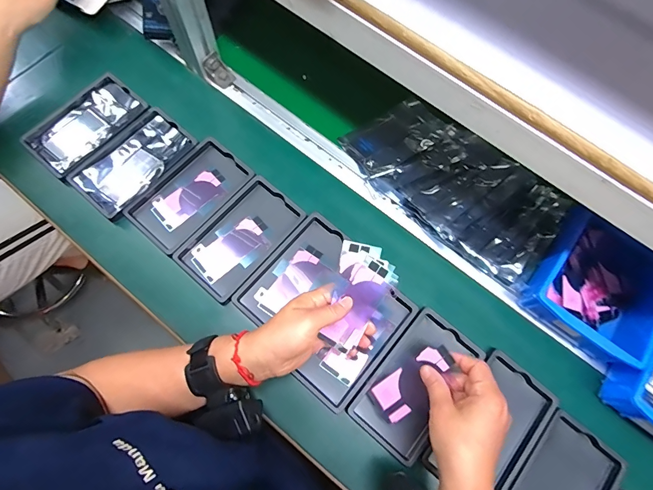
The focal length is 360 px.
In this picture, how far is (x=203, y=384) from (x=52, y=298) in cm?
95.9

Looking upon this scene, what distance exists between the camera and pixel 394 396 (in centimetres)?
40.7

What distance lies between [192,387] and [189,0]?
0.462 metres

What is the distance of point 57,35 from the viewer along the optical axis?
21.95 inches

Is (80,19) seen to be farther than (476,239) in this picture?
Yes

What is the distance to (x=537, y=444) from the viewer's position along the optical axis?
0.414 m

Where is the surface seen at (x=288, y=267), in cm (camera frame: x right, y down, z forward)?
(-5.0, 3.0, 47.5)

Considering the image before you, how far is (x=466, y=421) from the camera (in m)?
0.333

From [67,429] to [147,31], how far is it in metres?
0.541

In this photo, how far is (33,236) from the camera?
2.313 feet

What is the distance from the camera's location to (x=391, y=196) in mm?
516

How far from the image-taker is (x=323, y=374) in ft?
1.427

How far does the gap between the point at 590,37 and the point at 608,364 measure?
0.379 meters

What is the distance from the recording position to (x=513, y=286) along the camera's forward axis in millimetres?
479

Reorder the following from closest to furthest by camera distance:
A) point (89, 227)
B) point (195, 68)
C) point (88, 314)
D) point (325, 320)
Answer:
point (325, 320), point (89, 227), point (195, 68), point (88, 314)

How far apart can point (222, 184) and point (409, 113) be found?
0.296m

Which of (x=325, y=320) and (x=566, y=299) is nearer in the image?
(x=325, y=320)

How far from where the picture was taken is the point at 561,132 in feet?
0.958

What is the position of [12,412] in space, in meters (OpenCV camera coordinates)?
(-0.208, 0.111, 0.241)

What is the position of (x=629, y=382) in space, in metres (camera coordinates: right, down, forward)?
(0.343, 0.156, 0.412)

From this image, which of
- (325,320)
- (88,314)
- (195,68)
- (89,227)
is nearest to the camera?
(325,320)

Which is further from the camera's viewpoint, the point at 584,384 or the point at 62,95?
the point at 62,95

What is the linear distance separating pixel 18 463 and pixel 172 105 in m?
0.525
